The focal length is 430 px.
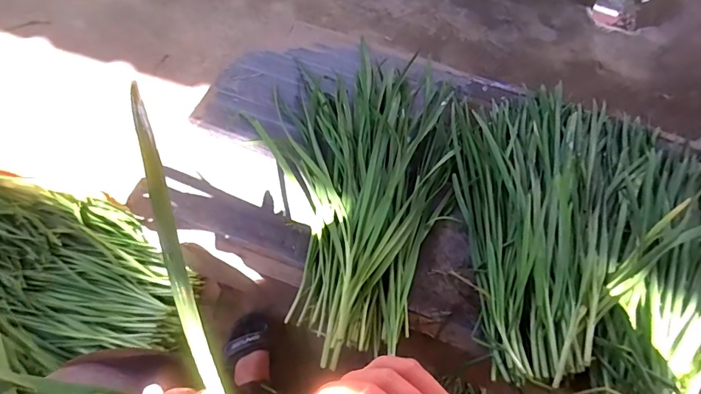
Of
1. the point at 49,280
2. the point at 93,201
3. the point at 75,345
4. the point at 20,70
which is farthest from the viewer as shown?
the point at 20,70

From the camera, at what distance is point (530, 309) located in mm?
439

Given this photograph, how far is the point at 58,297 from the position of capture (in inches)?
25.48

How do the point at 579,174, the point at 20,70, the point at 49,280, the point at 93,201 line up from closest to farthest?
the point at 579,174 → the point at 49,280 → the point at 93,201 → the point at 20,70

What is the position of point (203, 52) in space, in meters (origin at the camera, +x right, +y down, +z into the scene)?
(-0.354, -0.347, 1.022)

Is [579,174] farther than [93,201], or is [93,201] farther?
[93,201]

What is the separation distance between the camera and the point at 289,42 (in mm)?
675

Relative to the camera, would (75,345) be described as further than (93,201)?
No

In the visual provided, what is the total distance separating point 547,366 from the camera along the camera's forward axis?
405 millimetres

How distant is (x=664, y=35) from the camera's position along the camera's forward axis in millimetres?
1146

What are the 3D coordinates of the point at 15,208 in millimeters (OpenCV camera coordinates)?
(-609, 21, 772)

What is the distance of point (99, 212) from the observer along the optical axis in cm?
77.4

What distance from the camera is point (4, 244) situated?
2.355 feet

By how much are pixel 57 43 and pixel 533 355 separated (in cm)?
118.4

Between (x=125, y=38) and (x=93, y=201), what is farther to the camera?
(x=125, y=38)

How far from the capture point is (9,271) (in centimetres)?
68.3

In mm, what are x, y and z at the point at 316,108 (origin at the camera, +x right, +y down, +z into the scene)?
(-47, -122, 588)

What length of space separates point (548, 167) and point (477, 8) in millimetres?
819

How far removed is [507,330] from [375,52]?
17.91 inches

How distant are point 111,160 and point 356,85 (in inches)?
22.02

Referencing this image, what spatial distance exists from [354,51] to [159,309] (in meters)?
0.495

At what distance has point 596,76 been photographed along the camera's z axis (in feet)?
3.527

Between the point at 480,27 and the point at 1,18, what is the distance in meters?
1.220
